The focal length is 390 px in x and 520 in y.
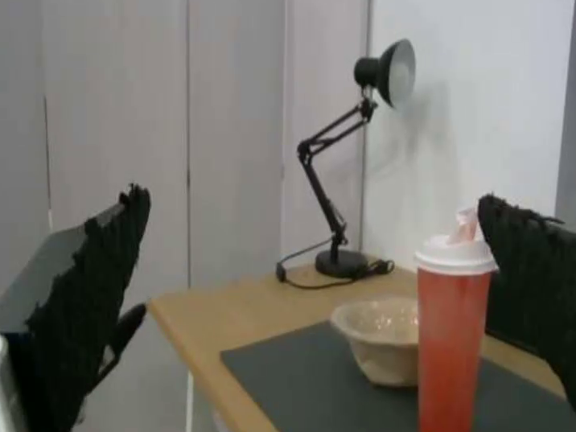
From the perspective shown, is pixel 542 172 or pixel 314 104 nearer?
pixel 542 172

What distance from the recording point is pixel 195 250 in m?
1.349

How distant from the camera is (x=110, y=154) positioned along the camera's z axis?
115.5 cm

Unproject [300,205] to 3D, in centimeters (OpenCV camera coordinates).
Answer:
(4.5, -3.1, 147.0)

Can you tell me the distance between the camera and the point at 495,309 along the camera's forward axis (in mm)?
748

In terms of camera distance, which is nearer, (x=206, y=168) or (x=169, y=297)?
(x=169, y=297)

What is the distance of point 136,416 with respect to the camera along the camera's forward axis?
4.334 ft

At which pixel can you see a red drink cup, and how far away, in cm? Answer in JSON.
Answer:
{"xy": [452, 339], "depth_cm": 44.0}

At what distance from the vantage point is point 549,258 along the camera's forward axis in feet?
0.312

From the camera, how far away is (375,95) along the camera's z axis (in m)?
1.148

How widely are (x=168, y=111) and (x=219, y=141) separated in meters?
0.195

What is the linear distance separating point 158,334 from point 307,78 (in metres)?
0.853

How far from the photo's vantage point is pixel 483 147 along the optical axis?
3.021ft

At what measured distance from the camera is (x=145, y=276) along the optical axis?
1.251 m

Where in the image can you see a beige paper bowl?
(384, 339)

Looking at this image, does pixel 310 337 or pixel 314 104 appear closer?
pixel 310 337

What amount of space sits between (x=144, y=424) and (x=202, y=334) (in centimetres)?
77.5

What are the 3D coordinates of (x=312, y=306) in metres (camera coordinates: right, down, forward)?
(0.053, 0.150, 0.868)

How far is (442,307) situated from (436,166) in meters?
0.651
